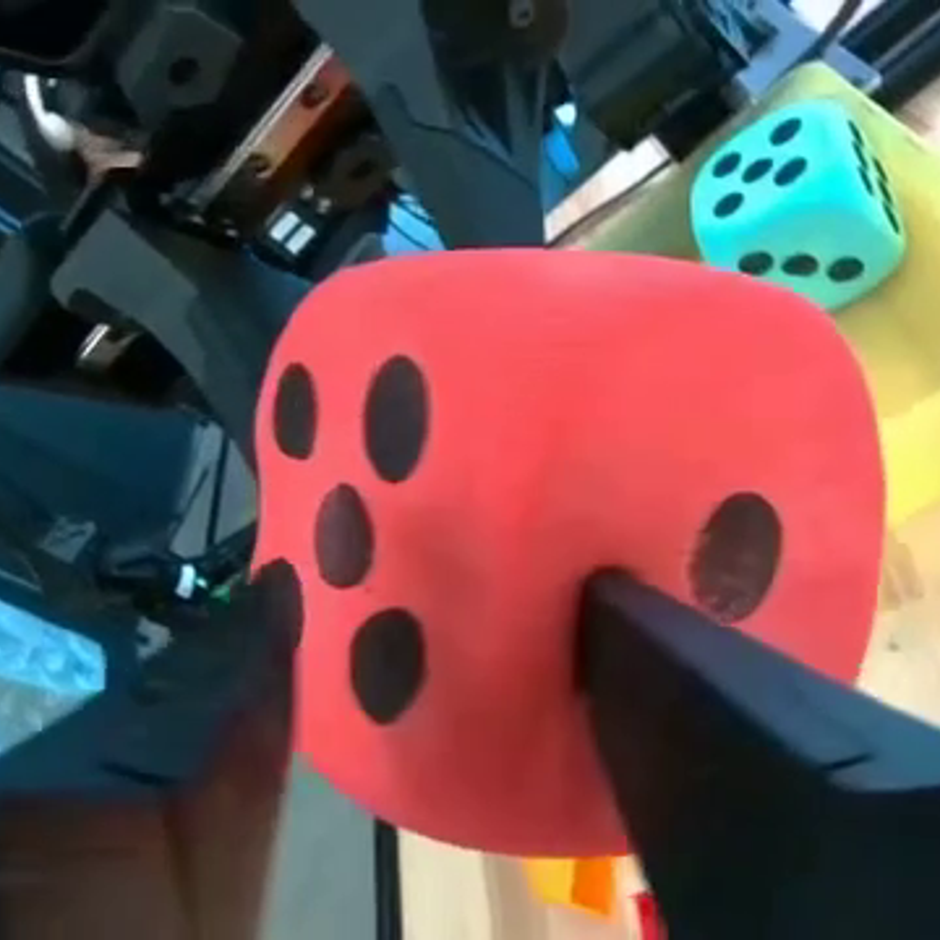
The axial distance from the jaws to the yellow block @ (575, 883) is 189 millimeters.
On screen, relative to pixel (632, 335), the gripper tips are lower.
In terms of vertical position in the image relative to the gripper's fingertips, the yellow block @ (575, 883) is further down.
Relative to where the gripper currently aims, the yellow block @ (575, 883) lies 79 millimeters to the right and 248 millimeters down.
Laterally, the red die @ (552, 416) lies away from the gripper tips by 9 millimeters to the right.
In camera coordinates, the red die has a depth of 94 millimeters.
